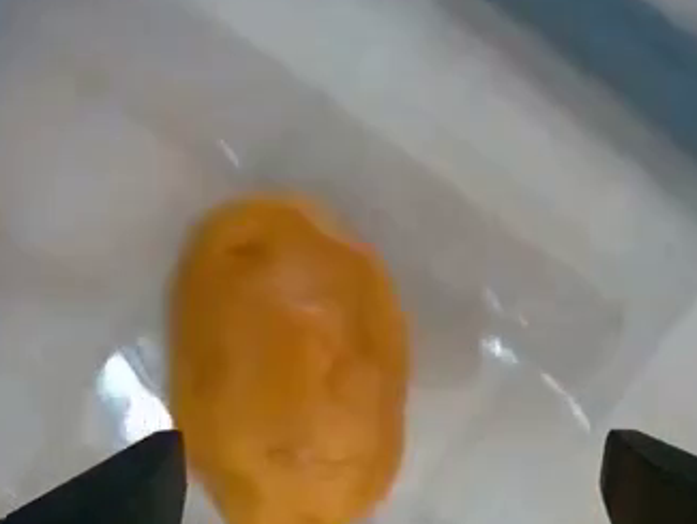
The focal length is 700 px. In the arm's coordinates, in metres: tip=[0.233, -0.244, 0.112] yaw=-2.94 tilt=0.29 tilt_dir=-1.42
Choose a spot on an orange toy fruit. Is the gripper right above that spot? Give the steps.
Orange toy fruit: at (290, 357)
Spot straight below the gripper: (385, 407)
Error right in the picture ≈ -0.023 m
Error up in the picture ≈ 0.013 m
Picture right, in the arm's axes = (cos(yaw), sin(yaw)) = (cos(-2.94), sin(-2.94)) = (-0.980, -0.200)
Picture up, in the arm's axes = (-sin(yaw), cos(yaw)) = (0.200, -0.980)
Move = error right × picture right + error up × picture up = -0.023 × (-0.980, -0.200) + 0.013 × (0.200, -0.980) = (0.025, -0.008) m
New position = tip + move = (0.233, -0.244) + (0.025, -0.008) = (0.258, -0.252) m
Length of the move = √(0.025² + (-0.008)²) = 0.026 m
Lined up (within 0.02 m)? 0.026 ≥ 0.02, so no
